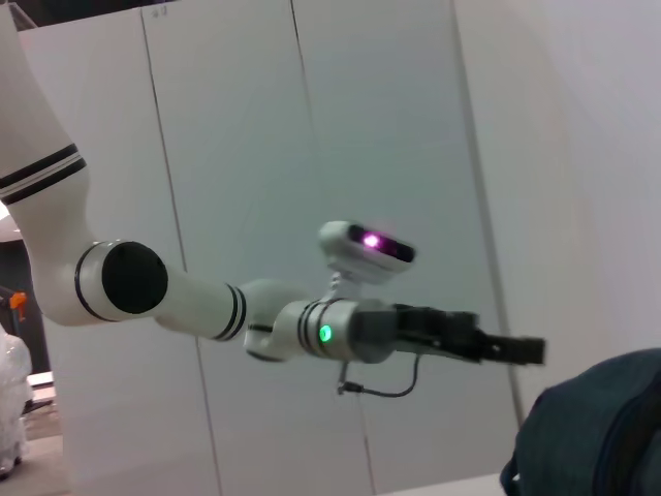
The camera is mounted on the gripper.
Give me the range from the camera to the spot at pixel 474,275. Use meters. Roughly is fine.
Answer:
The spot at pixel 474,275 sits about 1.52 m away.
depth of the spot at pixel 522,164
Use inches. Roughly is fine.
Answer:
Around 49 in.
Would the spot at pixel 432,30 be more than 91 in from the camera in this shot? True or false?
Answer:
false
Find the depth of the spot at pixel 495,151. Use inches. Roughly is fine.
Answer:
The depth is 54 in.
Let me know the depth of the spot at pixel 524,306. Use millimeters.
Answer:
Depth: 1357 mm.
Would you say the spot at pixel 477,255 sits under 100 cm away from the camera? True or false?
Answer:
false
